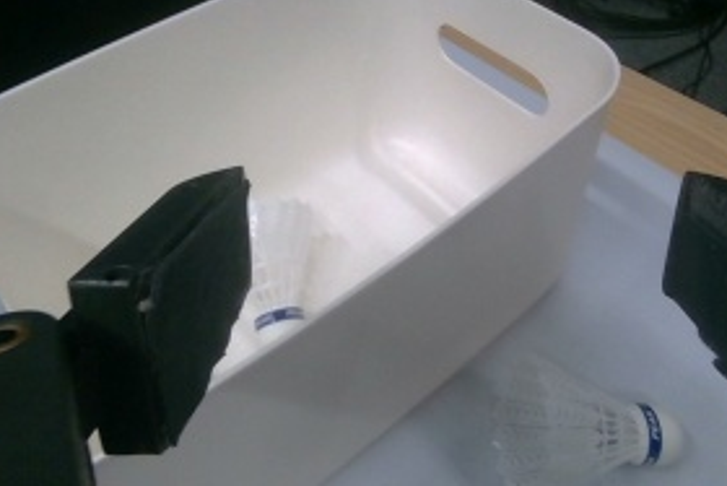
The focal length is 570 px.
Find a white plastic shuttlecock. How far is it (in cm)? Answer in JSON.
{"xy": [572, 432], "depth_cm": 22.9}
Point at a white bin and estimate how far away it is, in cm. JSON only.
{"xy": [297, 81], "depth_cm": 34.0}
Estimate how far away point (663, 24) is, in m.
1.47
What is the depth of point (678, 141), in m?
0.42
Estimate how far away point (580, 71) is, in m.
0.25
